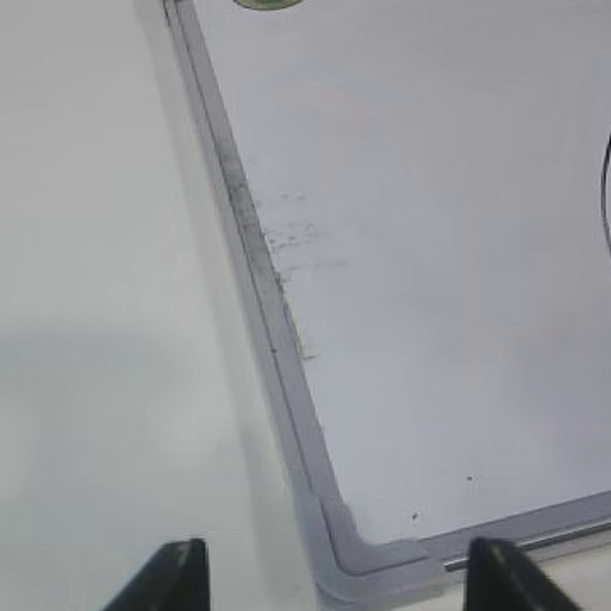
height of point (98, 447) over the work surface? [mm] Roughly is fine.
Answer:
Its height is 0 mm.
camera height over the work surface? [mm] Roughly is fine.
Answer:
The camera is at 310 mm.
